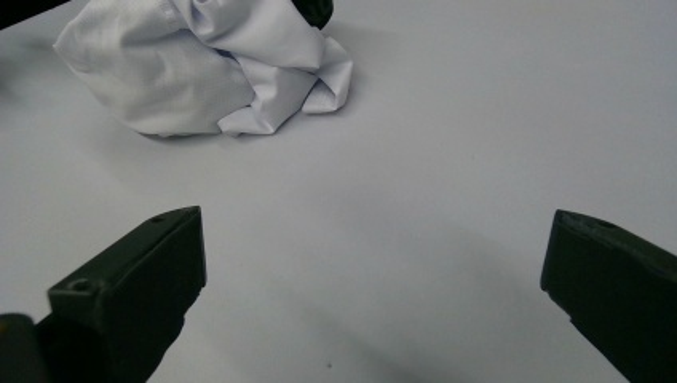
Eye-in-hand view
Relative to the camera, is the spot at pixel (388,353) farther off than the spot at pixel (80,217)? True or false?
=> False.
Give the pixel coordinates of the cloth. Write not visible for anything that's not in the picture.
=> (206,67)
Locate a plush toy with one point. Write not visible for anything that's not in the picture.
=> not visible
